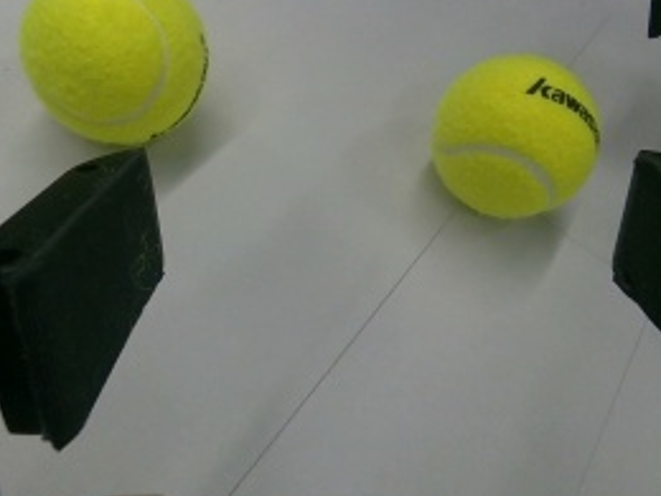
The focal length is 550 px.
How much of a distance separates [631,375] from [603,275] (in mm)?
45

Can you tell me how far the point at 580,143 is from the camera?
19.8 cm

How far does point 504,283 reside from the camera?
0.746ft

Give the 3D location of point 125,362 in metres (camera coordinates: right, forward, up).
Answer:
(-0.067, 0.184, -0.037)

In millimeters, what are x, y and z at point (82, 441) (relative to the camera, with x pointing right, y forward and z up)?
(-74, 170, -58)

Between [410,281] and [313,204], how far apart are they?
51 mm

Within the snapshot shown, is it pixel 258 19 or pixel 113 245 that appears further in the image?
pixel 258 19

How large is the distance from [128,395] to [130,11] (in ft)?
0.41

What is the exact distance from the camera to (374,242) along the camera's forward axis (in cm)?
22.6

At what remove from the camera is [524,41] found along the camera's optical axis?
320 millimetres

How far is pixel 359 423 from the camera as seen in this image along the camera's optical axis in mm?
187

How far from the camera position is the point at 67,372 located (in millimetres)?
75

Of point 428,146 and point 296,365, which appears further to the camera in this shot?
point 428,146

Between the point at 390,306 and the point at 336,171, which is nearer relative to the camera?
the point at 390,306

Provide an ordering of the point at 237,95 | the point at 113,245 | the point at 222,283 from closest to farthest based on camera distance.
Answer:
the point at 113,245 → the point at 222,283 → the point at 237,95

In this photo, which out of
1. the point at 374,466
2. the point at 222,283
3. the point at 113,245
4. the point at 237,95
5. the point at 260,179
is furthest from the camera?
the point at 237,95

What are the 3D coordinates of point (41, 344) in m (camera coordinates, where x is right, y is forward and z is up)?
(-0.035, 0.070, -0.012)

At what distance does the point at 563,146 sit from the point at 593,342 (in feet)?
0.27

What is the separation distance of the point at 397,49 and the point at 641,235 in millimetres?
230

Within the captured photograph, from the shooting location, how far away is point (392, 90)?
10.88 inches

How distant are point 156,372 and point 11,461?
0.04 metres

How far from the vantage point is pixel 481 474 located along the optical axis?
185mm

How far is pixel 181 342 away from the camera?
0.19 metres
